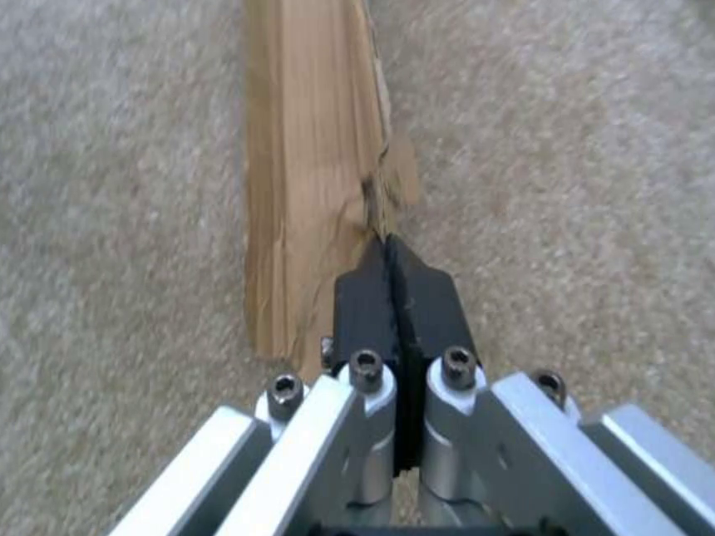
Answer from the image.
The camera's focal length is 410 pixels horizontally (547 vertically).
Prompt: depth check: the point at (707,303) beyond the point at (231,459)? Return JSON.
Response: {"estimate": true}

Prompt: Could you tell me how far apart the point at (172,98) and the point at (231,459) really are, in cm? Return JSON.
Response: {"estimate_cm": 16.9}

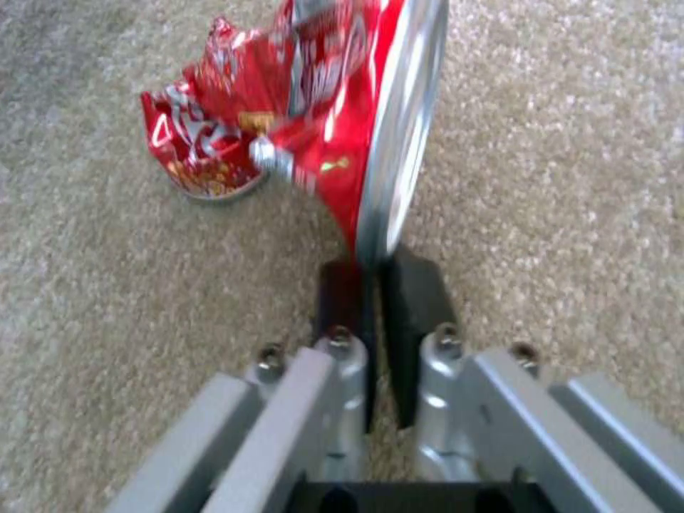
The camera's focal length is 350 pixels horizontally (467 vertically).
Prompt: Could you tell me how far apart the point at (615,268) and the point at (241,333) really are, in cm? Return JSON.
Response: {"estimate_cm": 13.0}

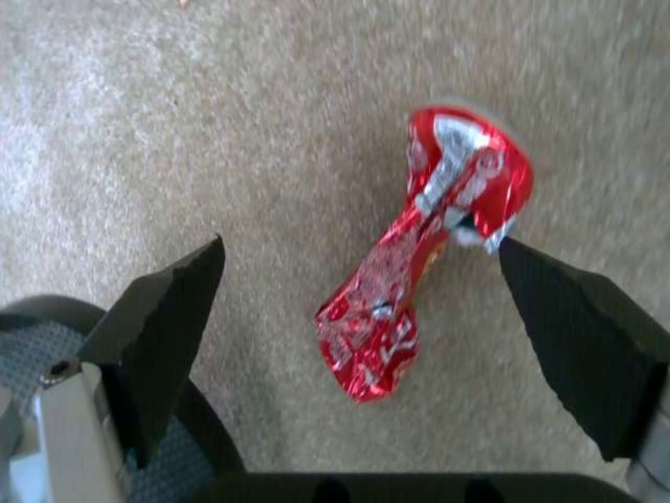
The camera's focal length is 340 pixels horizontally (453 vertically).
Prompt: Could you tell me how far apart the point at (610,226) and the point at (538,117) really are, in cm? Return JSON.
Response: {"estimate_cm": 4.9}

